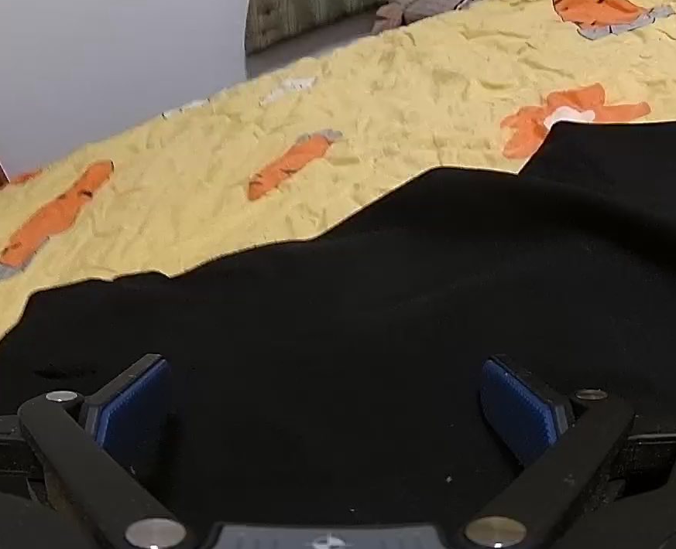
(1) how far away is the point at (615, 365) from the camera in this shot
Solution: 150 mm, roughly.
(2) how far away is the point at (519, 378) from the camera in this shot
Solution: 123 mm, roughly.
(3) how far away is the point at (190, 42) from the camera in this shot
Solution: 1277 mm, roughly.
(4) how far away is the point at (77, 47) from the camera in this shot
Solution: 1240 mm, roughly.
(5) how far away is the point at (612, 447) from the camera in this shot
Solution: 81 mm, roughly.
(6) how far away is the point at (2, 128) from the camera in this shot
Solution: 1293 mm, roughly.
